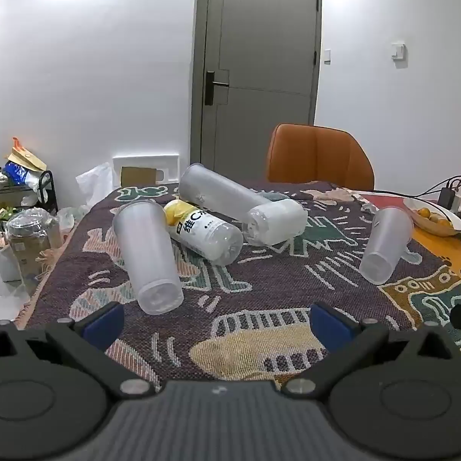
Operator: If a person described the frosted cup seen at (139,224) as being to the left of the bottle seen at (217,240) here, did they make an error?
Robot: no
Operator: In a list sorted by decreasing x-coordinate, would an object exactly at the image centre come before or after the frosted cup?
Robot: before
